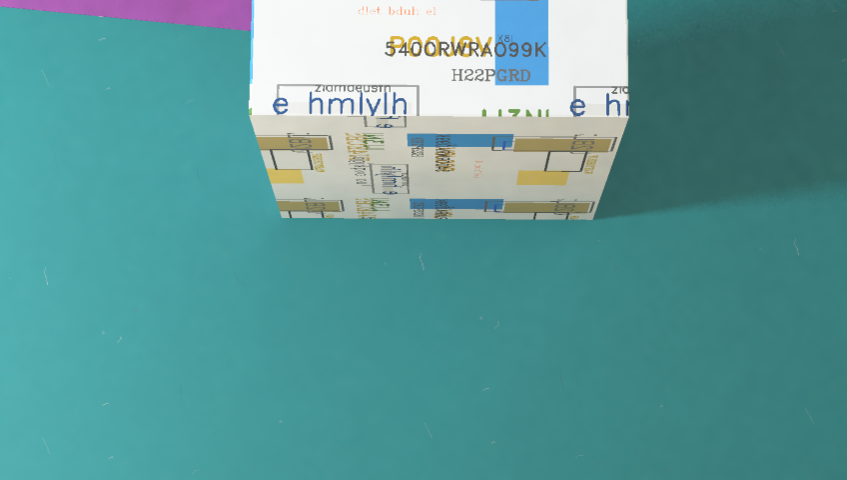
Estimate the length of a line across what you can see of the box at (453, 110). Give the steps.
Physical size ~ 17.3 cm
Edge pixels: (250, 110), (628, 110)
Apparent size = 628 - 250 = 378 px
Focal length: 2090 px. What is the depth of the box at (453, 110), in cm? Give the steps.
Distance from the camera = focal length * physical size / apparent size = 2090 * 17.3 / 378 = 95.7 cm
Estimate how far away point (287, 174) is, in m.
1.06
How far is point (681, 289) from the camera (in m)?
1.16
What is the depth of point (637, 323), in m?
1.15
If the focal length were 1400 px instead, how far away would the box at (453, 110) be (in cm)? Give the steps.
Distance from the camera = focal length * physical size / apparent size = 1400 * 17.3 / 378 = 64.1 cm
